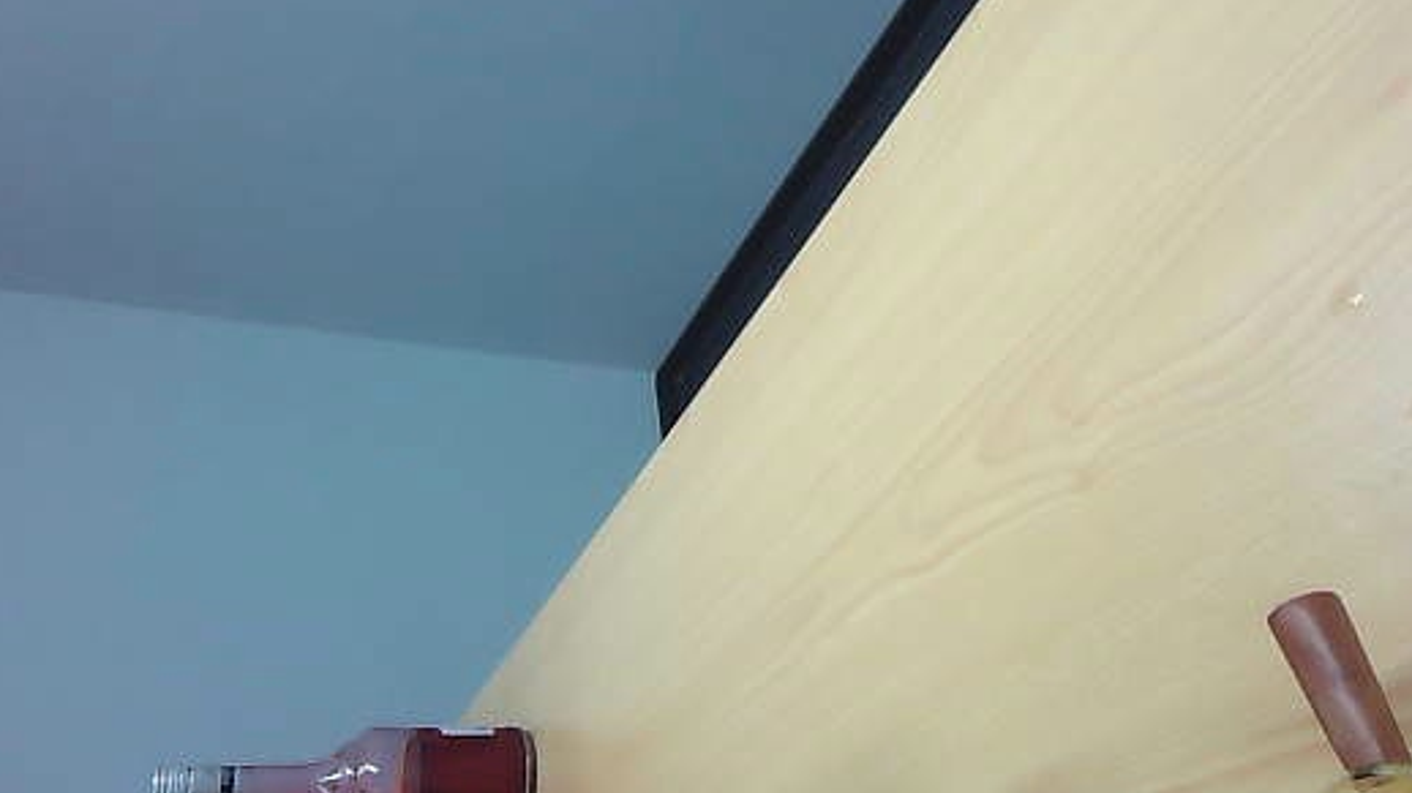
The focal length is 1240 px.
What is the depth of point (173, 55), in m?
1.866
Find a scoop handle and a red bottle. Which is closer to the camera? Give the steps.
Scoop handle: at (1315, 628), depth ~ 30.8 cm
Red bottle: at (423, 780), depth ~ 99.1 cm
Depths: 30.8 < 99.1
Closer: scoop handle
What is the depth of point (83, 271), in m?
2.251
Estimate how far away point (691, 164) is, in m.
2.246
